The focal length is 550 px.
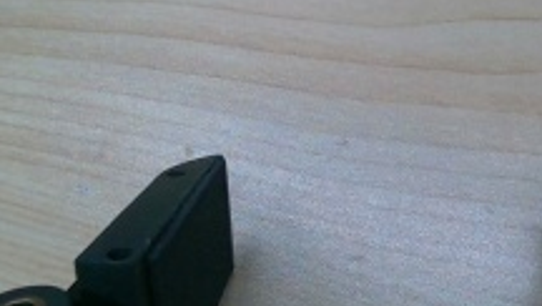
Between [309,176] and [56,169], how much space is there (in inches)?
2.11

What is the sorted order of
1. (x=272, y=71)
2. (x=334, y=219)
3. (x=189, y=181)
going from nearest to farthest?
(x=189, y=181) → (x=334, y=219) → (x=272, y=71)

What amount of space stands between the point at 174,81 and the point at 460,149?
0.219 feet

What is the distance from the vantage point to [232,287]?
0.342 ft

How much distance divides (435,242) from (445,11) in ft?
0.203

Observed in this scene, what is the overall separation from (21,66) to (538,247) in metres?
0.123

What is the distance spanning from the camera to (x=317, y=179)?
0.371ft

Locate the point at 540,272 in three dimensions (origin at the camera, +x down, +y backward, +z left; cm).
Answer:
(2.3, -9.6, -5.1)

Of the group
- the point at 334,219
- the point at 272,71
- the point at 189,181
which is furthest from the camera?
the point at 272,71

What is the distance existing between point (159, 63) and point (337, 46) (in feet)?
0.138

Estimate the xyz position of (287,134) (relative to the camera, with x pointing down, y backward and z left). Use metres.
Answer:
(-0.004, -0.120, -0.004)

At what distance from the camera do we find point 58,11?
14.8cm

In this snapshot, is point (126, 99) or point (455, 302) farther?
point (126, 99)

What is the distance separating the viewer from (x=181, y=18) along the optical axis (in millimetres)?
142

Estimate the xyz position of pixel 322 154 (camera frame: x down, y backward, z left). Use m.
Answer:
(0.000, -0.116, -0.011)

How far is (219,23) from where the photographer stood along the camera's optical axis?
139mm

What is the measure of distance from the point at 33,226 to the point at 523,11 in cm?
12.1

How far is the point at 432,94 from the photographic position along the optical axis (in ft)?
0.394

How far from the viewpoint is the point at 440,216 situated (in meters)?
0.105

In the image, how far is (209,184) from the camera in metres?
0.085

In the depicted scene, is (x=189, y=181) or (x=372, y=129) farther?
(x=372, y=129)

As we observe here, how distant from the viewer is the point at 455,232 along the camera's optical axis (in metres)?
0.103

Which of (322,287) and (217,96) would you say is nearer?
(322,287)
